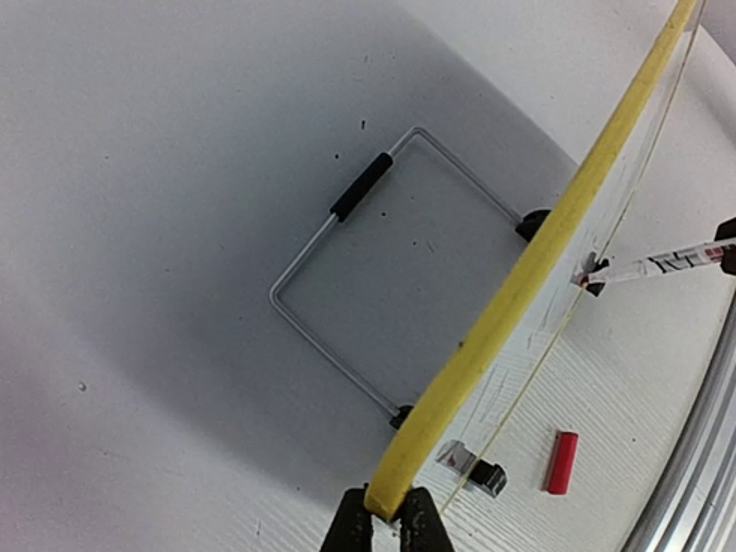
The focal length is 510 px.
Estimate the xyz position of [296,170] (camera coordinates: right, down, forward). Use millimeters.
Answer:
(-44, -64, 305)

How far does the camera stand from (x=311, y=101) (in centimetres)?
32.1

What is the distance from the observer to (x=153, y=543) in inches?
8.87

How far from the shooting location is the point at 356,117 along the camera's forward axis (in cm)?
32.7

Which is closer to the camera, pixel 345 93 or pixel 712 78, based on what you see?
pixel 345 93

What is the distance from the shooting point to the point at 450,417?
0.244 ft

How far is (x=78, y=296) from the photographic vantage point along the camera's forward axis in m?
0.248

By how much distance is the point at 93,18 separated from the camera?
29.2 cm

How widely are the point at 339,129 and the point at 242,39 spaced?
0.097 meters

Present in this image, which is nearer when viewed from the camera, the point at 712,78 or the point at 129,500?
the point at 129,500

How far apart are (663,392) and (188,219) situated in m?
0.357

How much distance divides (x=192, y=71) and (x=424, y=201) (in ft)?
0.578

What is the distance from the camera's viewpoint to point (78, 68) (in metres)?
0.280

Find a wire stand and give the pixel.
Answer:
(363, 186)

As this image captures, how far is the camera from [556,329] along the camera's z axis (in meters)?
0.322

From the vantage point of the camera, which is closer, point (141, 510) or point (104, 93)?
point (141, 510)

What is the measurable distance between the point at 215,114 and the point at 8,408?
0.696ft

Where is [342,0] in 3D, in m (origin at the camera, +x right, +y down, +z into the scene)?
(-0.021, -0.211, 0.354)
